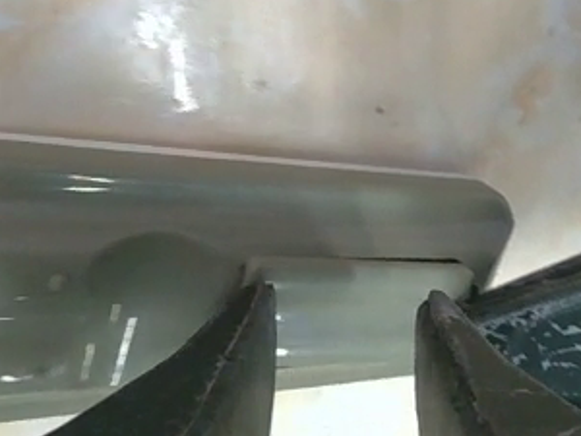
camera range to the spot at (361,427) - 220 mm
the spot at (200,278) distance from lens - 158 mm
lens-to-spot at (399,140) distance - 186 mm
